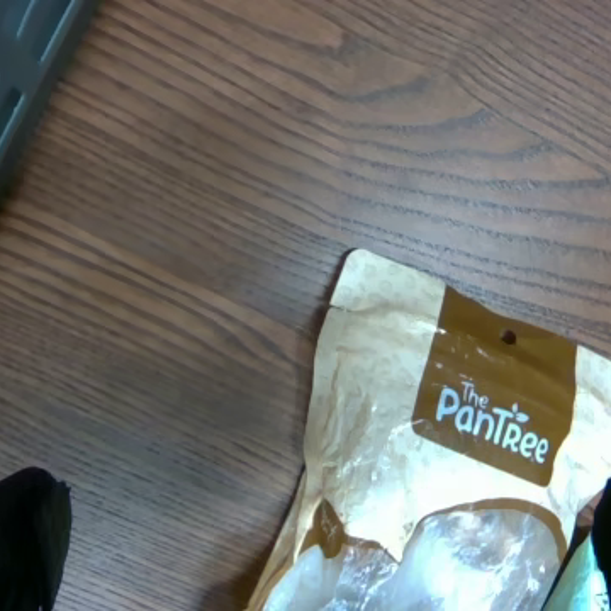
How far do I shift left or right to line up with the pouch near x=460, y=423 (centimetres)? Use signs: + is right.
Answer:
5.4
Estimate how much forward motion is left before the fingertips draw level with the pouch near x=460, y=423. Give it in centimetres.
Answer:
10.2
